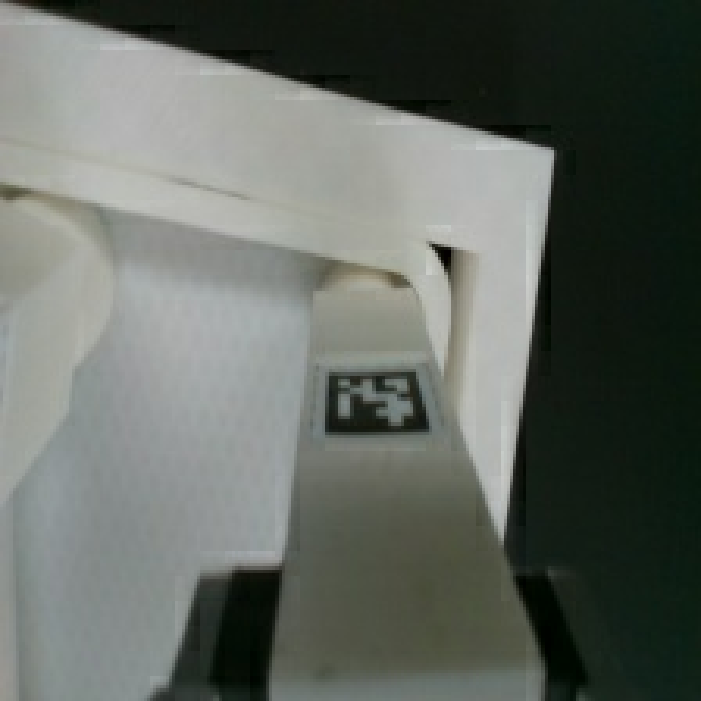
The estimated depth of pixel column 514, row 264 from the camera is 15.4 cm.
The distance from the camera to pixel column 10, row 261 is 12.3 cm.
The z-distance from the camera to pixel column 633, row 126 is 17.8 cm.
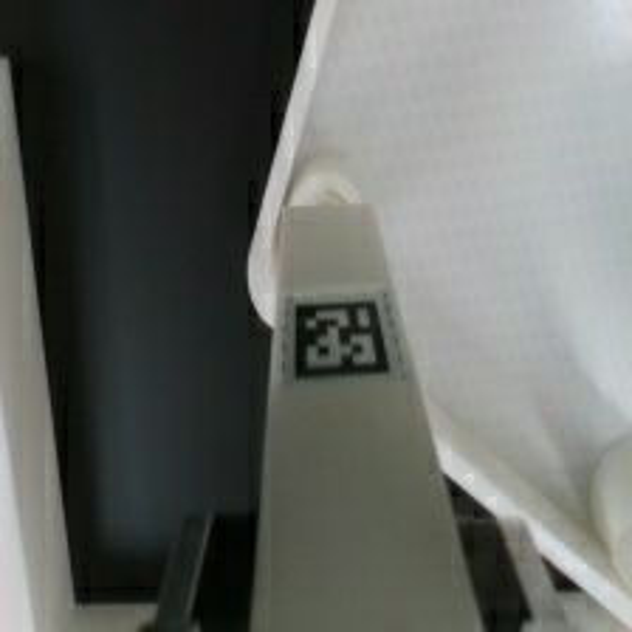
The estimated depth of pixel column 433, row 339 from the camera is 20.4 cm.
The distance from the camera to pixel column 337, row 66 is 18.3 cm.
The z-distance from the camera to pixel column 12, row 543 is 19.3 cm.
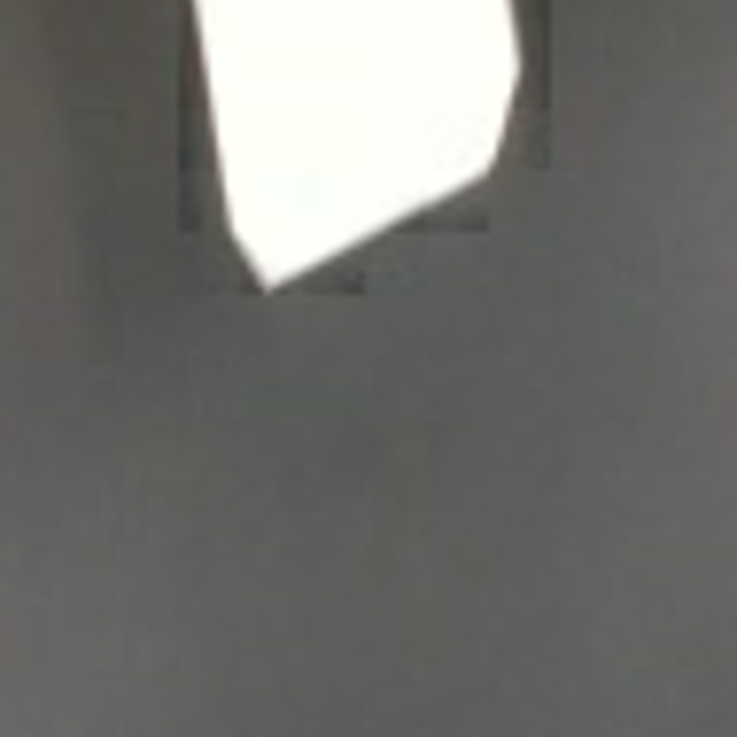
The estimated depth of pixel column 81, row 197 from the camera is 15.8 cm.
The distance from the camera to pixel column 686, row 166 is 15.5 cm.
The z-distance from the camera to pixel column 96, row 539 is 15.7 cm.
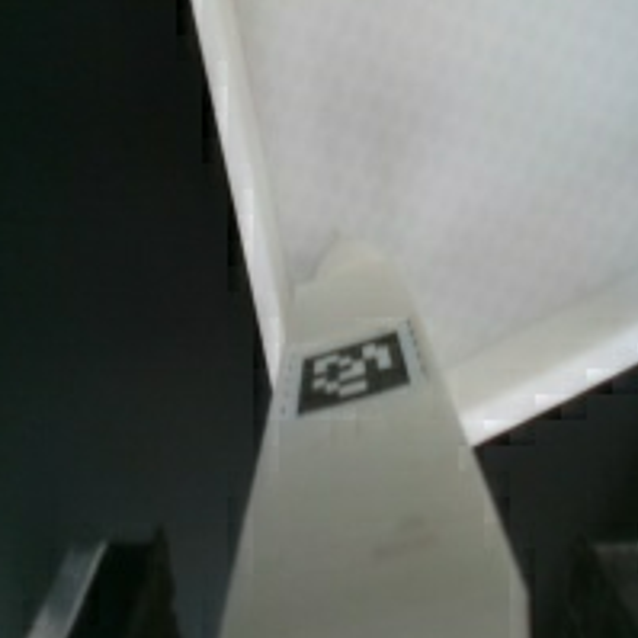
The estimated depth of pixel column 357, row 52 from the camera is 16.5 cm.
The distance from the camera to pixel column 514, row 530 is 18.7 cm.
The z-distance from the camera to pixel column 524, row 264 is 17.2 cm.
